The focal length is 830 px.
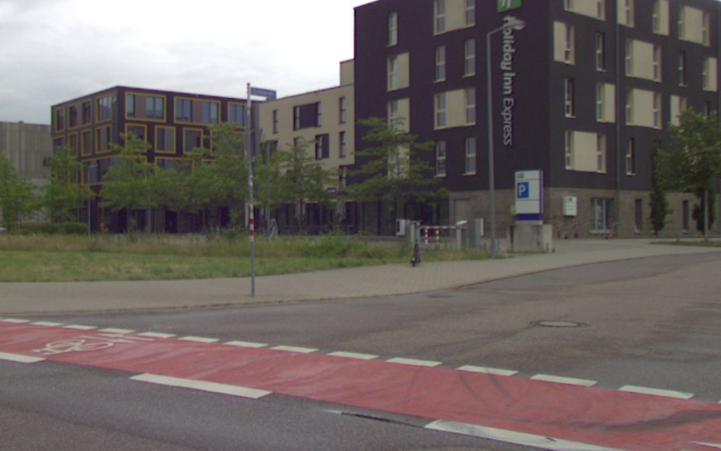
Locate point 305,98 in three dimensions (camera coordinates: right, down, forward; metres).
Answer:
(-5.38, -11.76, 79.11)

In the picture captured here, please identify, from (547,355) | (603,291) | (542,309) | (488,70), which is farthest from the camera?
(488,70)

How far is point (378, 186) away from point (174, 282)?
3067 cm

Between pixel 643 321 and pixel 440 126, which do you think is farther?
pixel 440 126

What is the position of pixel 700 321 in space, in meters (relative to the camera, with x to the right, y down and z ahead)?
(4.39, 1.23, 12.09)

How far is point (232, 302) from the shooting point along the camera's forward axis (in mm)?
13952

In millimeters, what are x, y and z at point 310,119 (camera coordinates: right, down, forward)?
(-4851, -9771, 78593)

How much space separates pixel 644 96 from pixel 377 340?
5107 centimetres

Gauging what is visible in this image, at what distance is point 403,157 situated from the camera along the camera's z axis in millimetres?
57237

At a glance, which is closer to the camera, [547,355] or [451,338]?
[547,355]

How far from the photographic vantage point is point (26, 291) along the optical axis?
15.4 meters

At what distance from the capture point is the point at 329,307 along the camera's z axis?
43.5 ft

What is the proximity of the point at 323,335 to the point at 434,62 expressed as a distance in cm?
4710

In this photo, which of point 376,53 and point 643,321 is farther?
point 376,53

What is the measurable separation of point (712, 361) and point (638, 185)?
4968 cm

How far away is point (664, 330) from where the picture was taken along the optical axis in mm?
10806

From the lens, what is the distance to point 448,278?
20576 mm

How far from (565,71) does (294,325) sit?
42.9 m

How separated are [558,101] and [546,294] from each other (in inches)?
1395

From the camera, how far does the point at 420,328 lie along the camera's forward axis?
10645 mm

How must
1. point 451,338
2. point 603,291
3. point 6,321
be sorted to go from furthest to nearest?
1. point 603,291
2. point 6,321
3. point 451,338

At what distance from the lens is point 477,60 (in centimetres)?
5283

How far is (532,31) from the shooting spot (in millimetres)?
50252
